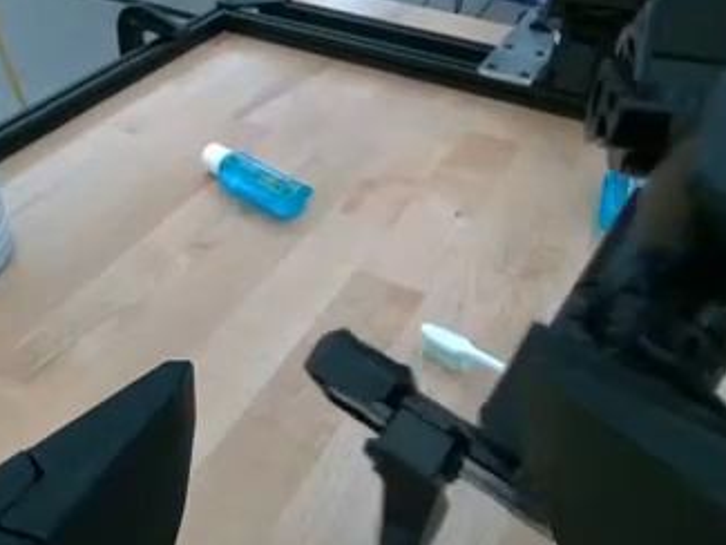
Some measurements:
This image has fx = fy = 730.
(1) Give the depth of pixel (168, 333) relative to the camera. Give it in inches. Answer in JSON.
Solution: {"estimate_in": 16.7}
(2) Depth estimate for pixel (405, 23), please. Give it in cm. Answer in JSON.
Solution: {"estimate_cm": 81.9}
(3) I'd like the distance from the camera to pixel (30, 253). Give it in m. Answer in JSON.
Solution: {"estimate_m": 0.469}
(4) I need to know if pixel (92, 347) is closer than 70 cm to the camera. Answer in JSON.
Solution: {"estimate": true}
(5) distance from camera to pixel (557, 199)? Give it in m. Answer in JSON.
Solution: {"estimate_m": 0.566}
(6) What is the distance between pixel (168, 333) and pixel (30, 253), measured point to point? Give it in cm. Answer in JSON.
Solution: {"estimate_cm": 12.8}
